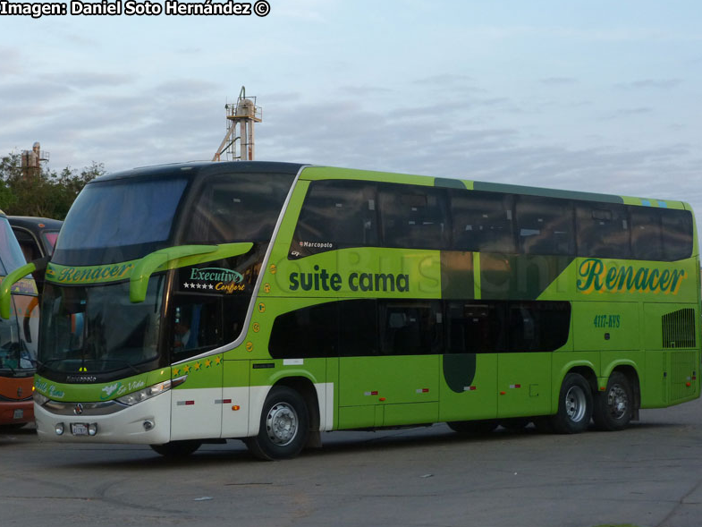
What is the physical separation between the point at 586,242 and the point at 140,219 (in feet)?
27.8

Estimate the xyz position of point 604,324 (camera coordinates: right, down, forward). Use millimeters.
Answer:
(4442, 1063, 20682)

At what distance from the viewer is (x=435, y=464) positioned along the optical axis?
49.1 feet

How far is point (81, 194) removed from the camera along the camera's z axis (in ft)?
52.6

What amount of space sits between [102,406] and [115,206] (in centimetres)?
266

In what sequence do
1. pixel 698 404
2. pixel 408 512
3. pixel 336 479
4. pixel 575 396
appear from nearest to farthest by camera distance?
pixel 408 512 → pixel 336 479 → pixel 575 396 → pixel 698 404

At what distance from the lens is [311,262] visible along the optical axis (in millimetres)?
16094

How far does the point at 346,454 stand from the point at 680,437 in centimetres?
577

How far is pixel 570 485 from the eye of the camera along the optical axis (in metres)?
12.4

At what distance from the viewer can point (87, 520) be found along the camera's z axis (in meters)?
10.4

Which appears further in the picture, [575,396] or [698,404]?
[698,404]

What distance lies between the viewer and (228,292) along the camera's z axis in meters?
15.2

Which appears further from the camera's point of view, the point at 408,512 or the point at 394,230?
the point at 394,230

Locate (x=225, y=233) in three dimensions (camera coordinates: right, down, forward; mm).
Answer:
(-1614, -380, 15252)

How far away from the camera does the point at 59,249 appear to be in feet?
51.7

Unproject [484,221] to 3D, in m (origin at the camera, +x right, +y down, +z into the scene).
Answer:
(2.10, -0.66, 18.64)

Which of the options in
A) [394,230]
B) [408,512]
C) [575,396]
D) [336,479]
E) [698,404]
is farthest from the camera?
[698,404]

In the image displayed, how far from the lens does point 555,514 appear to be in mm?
10411

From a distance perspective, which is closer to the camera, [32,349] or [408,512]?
[408,512]

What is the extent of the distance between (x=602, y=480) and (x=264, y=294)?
5095 millimetres

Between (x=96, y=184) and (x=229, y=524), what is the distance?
7240 millimetres

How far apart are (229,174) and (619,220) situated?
8491mm

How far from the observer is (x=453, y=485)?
12.6 metres
